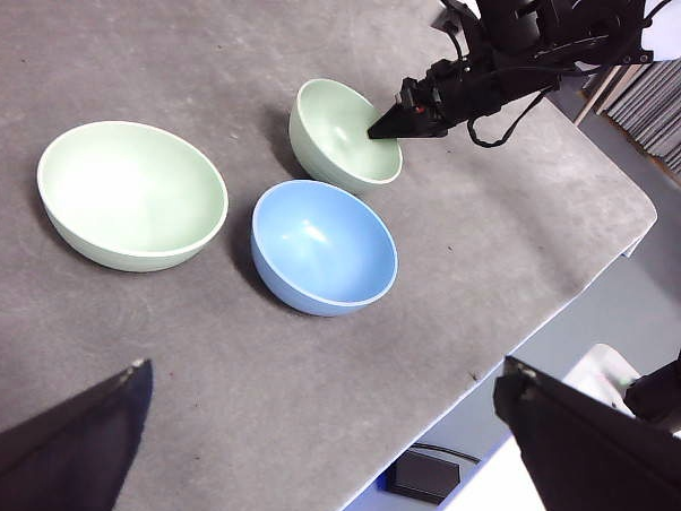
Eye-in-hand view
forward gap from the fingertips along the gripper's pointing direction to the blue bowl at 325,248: 36.1 centimetres
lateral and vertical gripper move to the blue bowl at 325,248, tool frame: left by 0.2 centimetres; down by 8.1 centimetres
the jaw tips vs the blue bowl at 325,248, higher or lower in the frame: lower
